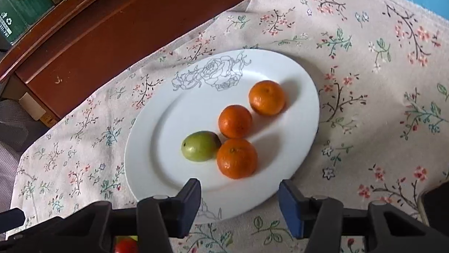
### What's the camera's distance to the green fruit?
9.1 inches.

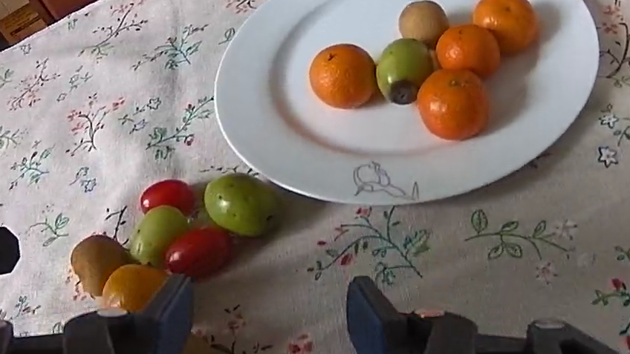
### What's the camera's distance to the green fruit near (238,203)?
9.3 inches.

